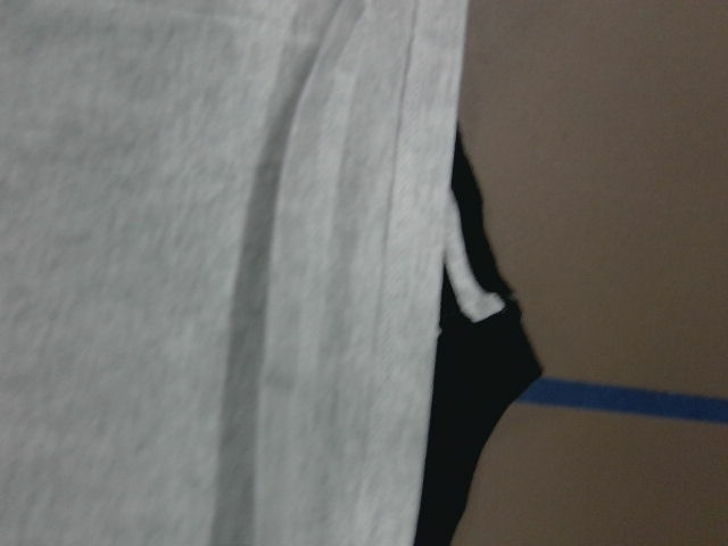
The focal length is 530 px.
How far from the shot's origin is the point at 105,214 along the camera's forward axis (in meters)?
0.159

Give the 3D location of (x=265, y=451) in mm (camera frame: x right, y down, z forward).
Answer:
(-31, 55, 161)

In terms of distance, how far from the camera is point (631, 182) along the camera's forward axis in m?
0.217

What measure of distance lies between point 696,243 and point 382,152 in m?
0.142

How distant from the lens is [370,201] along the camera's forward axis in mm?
183

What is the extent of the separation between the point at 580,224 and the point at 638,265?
3.1cm

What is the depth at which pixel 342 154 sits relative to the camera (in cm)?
18.3

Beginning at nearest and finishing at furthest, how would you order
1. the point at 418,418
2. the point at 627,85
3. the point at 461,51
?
1. the point at 418,418
2. the point at 461,51
3. the point at 627,85

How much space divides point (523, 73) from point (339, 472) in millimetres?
165

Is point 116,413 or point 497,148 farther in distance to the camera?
point 497,148

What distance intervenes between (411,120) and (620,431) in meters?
0.142

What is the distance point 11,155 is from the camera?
154 millimetres

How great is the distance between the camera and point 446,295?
7.27 inches

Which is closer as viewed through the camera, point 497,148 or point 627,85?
point 497,148

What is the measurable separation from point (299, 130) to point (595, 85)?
0.420 ft

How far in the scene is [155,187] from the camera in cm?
16.3

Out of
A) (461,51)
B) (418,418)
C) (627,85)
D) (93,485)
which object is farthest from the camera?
(627,85)

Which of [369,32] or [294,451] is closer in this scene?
[294,451]

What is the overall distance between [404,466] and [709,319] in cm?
14.6

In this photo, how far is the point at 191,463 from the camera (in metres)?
0.156

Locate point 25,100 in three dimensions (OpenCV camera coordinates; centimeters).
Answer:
(-10.2, -5.1, 15.7)

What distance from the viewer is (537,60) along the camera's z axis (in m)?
0.212

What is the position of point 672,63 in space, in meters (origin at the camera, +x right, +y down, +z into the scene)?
(0.136, -0.092, 0.232)
